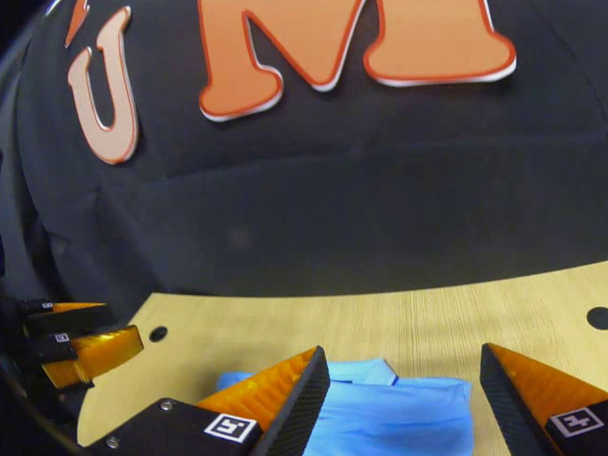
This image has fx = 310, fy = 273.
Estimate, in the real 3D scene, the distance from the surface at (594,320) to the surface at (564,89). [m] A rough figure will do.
Around 0.36 m
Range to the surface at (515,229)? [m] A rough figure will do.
Around 0.32 m
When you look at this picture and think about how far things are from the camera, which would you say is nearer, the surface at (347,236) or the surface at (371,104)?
The surface at (371,104)
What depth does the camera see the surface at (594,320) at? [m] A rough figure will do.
Around 0.25 m
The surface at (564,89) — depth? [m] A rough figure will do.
Around 0.18 m
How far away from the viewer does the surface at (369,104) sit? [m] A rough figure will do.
Around 0.27 m
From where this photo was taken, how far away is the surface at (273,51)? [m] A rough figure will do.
Around 0.26 m
